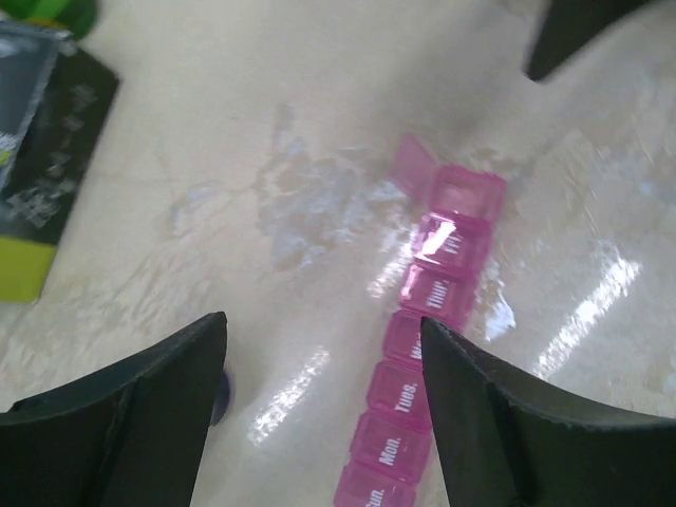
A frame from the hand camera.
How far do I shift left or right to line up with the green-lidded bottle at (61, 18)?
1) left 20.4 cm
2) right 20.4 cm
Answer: 1
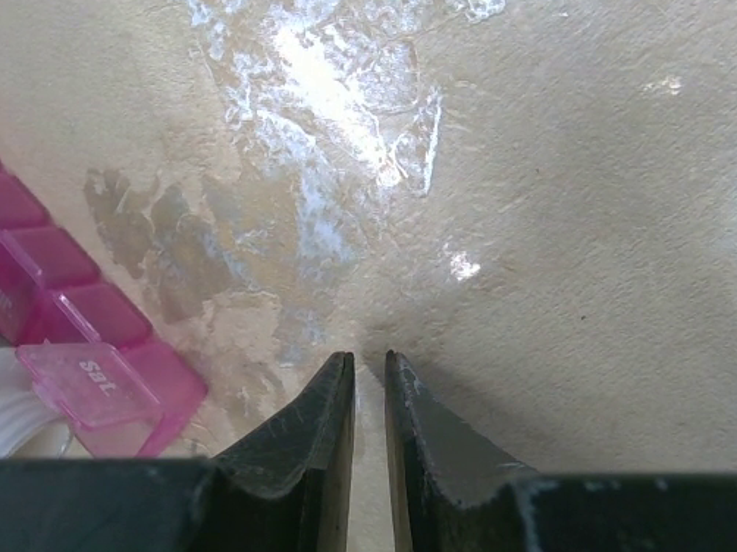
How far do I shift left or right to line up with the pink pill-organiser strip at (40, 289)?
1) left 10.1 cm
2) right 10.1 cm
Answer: 1
